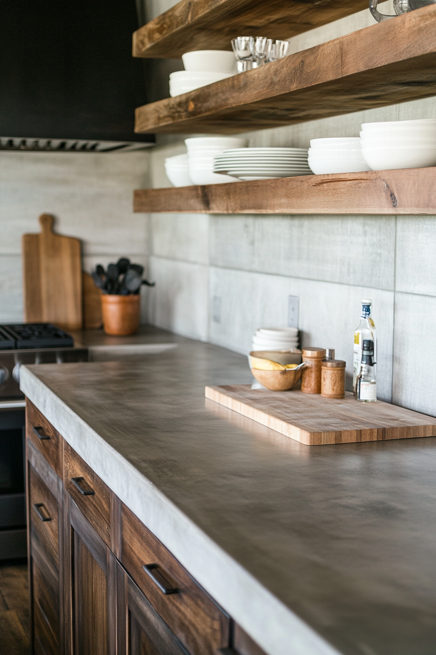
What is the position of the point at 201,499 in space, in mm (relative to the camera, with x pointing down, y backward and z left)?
(265, -1139, 26)

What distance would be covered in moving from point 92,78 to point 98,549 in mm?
2136

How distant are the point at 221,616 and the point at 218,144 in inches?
57.5

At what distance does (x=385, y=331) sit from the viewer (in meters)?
1.81

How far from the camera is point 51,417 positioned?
1.94 meters

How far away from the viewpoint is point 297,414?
1.61 m

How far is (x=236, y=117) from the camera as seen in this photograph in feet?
6.75

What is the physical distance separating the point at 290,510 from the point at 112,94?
241 centimetres

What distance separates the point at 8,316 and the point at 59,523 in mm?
1756

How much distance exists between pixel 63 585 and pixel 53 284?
72.8 inches

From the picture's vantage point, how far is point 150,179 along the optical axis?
3.68 metres

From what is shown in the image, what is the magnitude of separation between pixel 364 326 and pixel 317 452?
0.42 metres

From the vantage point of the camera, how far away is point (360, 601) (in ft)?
2.68

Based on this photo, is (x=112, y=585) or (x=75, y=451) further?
(x=75, y=451)

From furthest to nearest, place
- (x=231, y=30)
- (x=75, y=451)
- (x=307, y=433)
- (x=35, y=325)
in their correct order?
(x=35, y=325) > (x=231, y=30) > (x=75, y=451) > (x=307, y=433)

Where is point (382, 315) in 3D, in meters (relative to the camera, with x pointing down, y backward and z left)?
(-0.03, -1.82, -0.41)

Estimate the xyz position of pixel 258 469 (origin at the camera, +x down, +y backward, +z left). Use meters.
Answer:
(0.25, -1.30, -0.07)

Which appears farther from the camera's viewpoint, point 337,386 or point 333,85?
point 337,386

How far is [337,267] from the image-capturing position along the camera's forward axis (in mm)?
2039

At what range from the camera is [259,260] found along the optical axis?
2.53m

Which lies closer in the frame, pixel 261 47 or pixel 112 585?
pixel 112 585

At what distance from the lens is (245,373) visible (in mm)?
2275

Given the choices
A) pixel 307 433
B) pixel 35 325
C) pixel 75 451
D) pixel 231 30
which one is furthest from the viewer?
pixel 35 325
